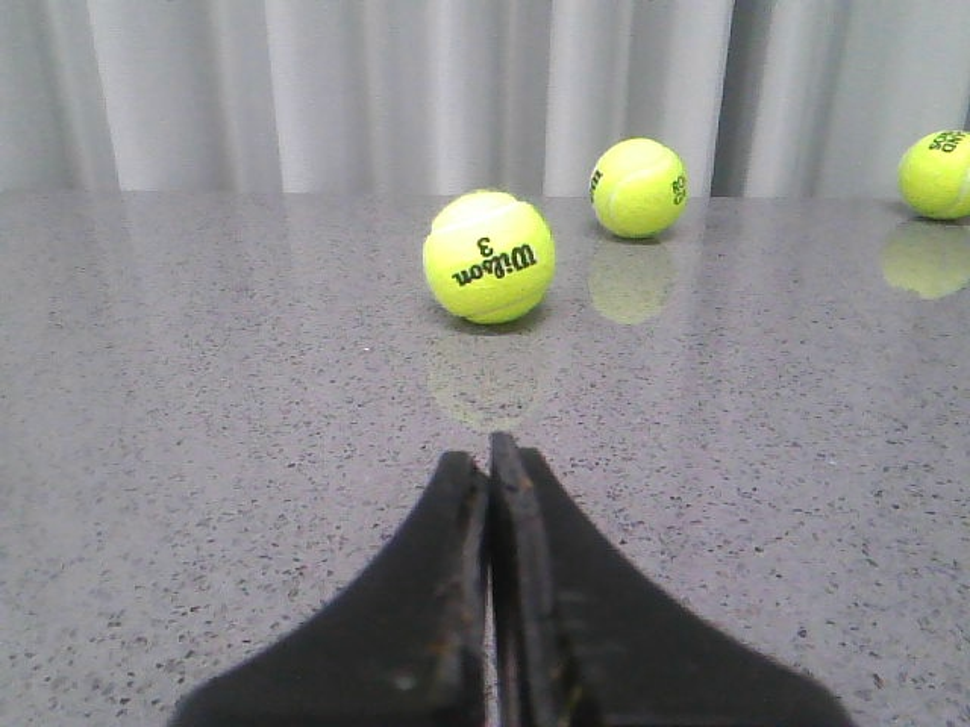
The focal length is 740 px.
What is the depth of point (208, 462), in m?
0.266
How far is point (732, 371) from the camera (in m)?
0.336
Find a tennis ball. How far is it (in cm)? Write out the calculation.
Location: (638, 180)
Edge pixels: (638, 138), (638, 237)
Size in the image = 237 − 138 = 99 px
True size ≈ 6.3 cm
Depth = focal length × true size ÷ size in the image = 740 × 6.3 ÷ 99 = 47.1 cm
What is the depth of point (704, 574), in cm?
21.7
